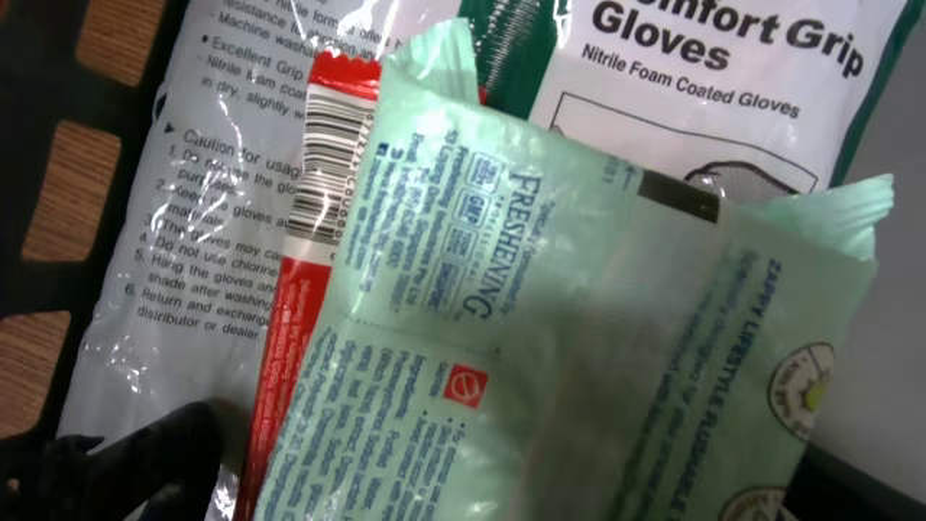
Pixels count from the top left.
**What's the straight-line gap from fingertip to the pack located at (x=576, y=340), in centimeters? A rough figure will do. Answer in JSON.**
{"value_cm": 4}

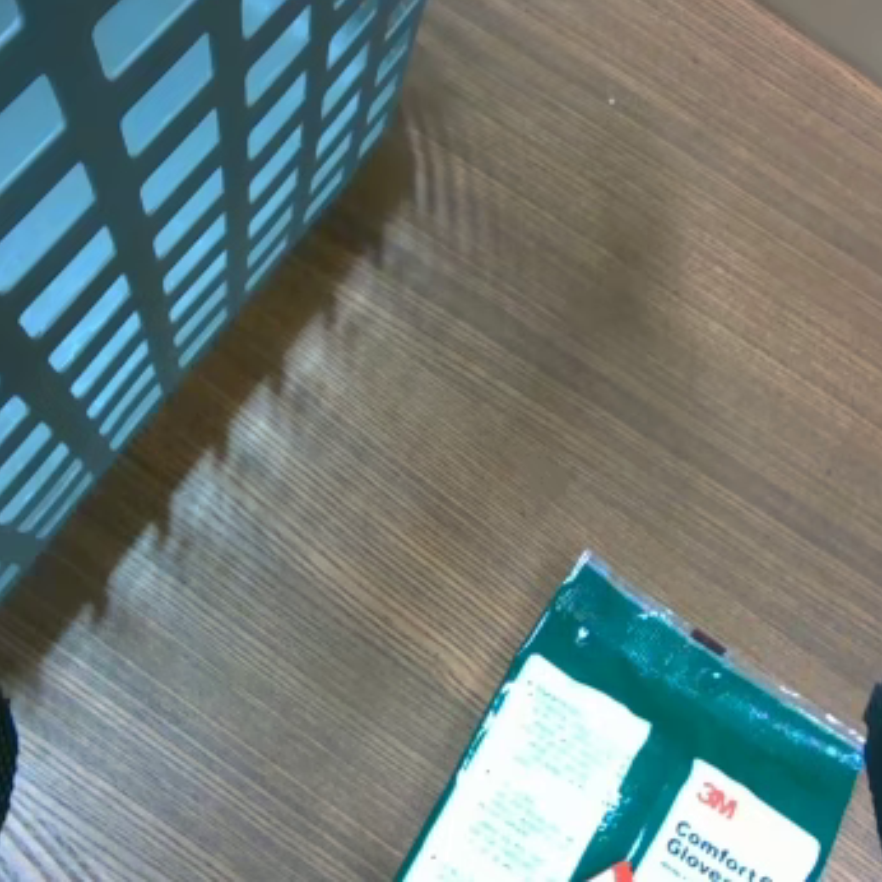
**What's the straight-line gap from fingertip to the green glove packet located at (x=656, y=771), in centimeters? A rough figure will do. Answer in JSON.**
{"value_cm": 24}

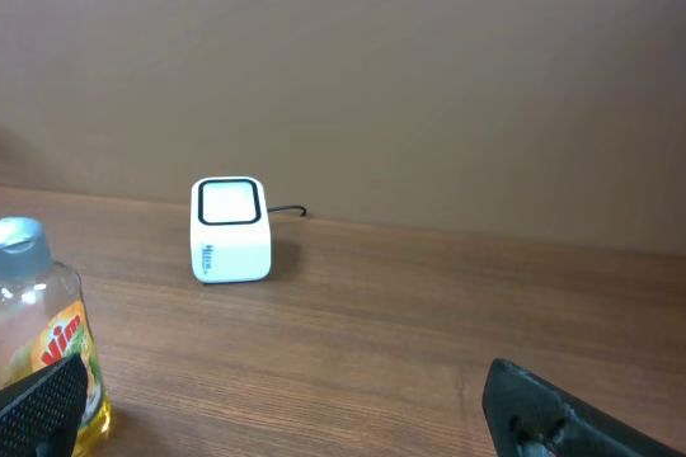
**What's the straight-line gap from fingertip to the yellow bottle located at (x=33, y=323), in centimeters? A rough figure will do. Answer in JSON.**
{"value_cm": 20}

